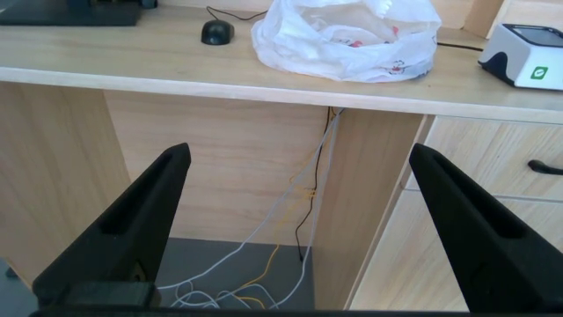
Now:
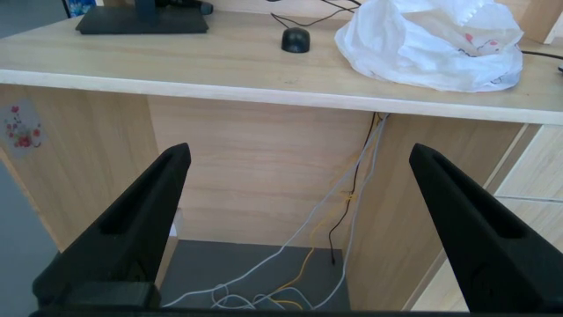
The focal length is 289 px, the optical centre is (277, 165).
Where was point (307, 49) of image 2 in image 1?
[227, 42]
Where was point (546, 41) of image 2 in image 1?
[488, 36]
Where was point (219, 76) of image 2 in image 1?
[111, 66]
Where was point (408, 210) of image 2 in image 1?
[351, 206]
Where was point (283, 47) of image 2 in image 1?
[202, 40]
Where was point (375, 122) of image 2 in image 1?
[330, 118]
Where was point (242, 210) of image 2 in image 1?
[208, 207]
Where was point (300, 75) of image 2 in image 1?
[199, 66]
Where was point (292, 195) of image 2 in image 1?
[255, 191]
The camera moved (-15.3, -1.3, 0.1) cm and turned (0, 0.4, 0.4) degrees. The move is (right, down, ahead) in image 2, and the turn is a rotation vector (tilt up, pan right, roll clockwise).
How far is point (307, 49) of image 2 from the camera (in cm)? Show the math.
In image 1: (227, 42)
Lens distortion: small
Corrected for the turn = (227, 42) rotated by (0, -0.4, -0.4) degrees = (224, 42)
Shift in x = 224 - 307 = -83 px
Pixels from centre = 224 - 277 = -53 px
Depth = (focal length · move right - pixels from centre · move ahead) / shift = (289 · (-15.3) - (-53) · 0.1) / (-83) = (-4421.7 - (-5.3)) / (-83) = -4416.4 / (-83) = 53.2 cm
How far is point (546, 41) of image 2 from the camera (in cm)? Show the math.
In image 1: (488, 36)
Lens distortion: too large to triangulate
Estimated depth ≈ 69.3 cm
